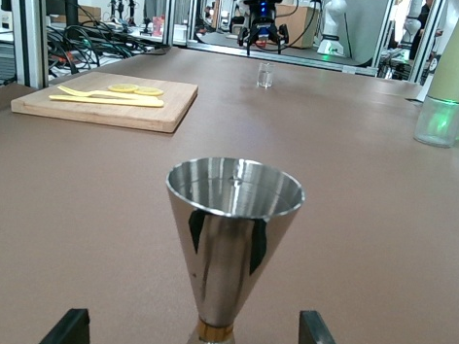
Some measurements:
Euclidean distance to the jigger at column 231, row 259 from fingertips (centimetres):
5.9
